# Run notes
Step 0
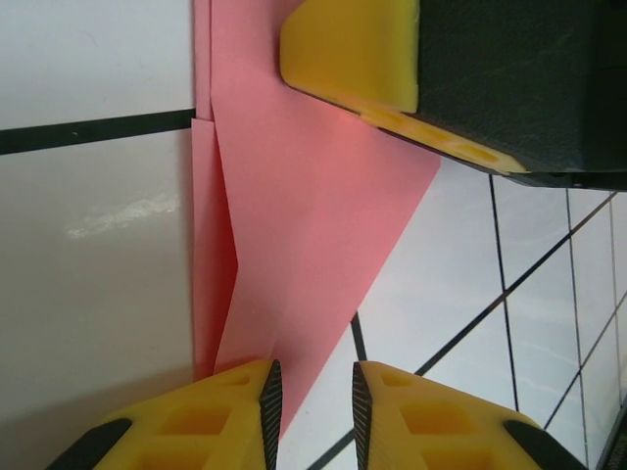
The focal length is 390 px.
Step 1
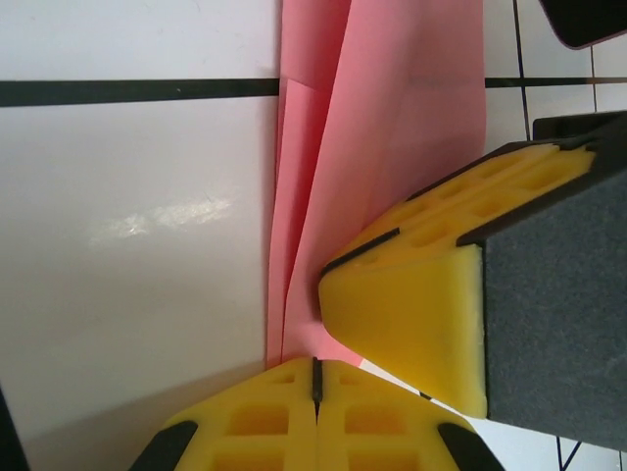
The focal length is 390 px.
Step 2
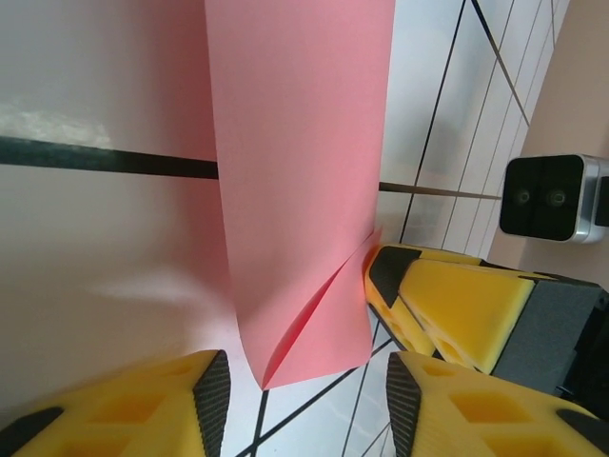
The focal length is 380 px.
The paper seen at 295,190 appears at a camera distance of 11.2 cm.
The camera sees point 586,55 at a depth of 51.9 cm.
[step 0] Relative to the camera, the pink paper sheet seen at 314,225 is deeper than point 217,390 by 3.4 cm.
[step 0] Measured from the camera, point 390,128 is 11.0 cm away.
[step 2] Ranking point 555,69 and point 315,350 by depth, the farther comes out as point 555,69.
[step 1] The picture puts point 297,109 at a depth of 9.3 cm.
